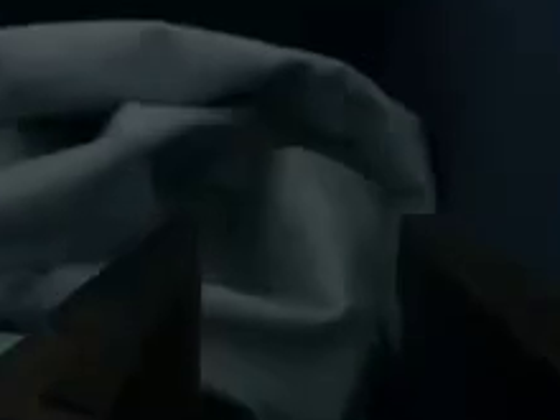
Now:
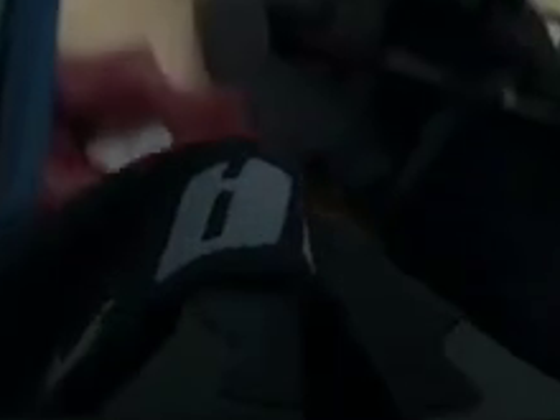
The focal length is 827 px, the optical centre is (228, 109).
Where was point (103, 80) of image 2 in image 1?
hidden
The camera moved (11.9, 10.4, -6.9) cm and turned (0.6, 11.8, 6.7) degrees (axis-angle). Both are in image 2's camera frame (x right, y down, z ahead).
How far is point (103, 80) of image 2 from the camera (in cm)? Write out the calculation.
Same point in image 1: hidden, so can't triangulate
Depth ~ 49.1 cm
